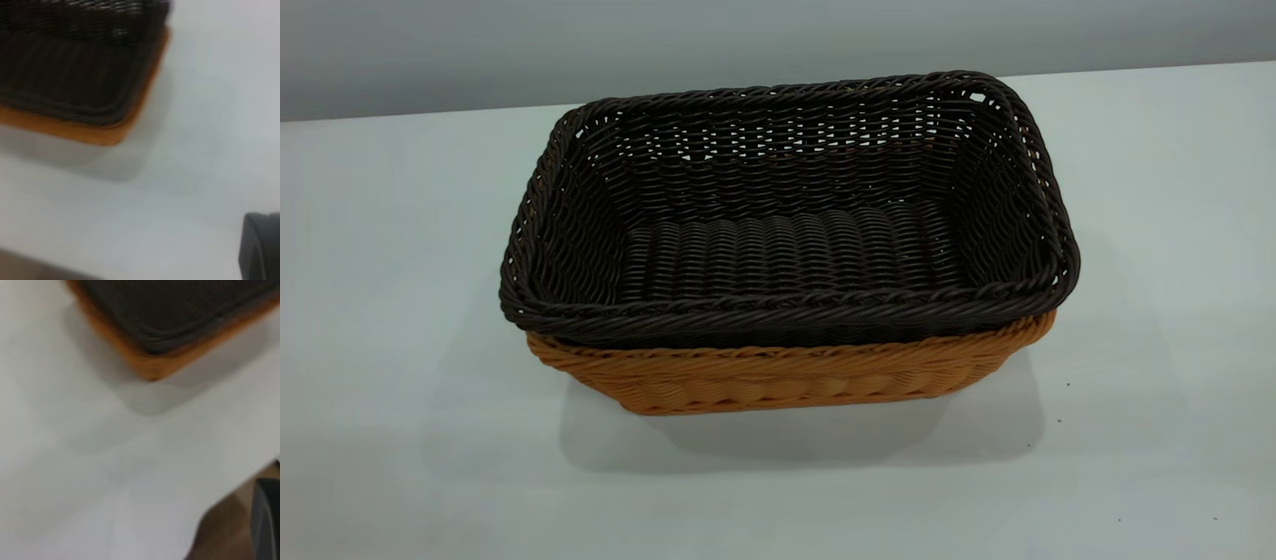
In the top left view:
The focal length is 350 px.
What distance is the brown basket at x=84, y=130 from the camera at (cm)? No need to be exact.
39 cm
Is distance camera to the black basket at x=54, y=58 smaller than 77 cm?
Yes
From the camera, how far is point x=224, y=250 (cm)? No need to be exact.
41 cm
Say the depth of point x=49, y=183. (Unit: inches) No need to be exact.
18 in
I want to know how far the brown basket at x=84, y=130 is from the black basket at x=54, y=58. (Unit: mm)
203 mm
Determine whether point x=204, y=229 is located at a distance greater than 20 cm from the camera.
Yes
